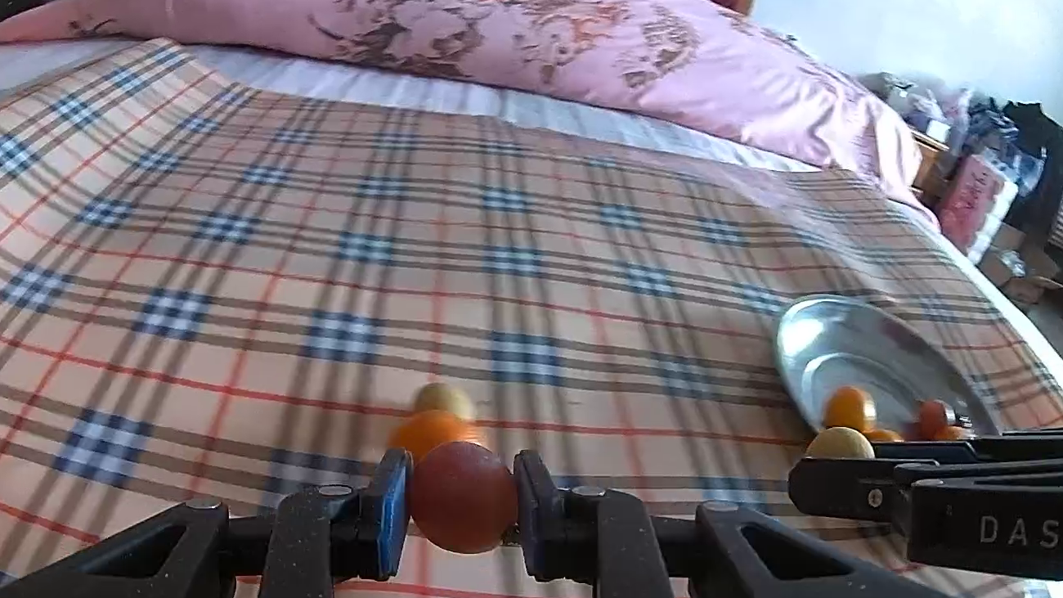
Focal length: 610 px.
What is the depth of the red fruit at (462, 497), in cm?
14.3
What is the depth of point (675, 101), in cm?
85.1
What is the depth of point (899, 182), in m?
1.00
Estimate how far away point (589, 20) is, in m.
0.82
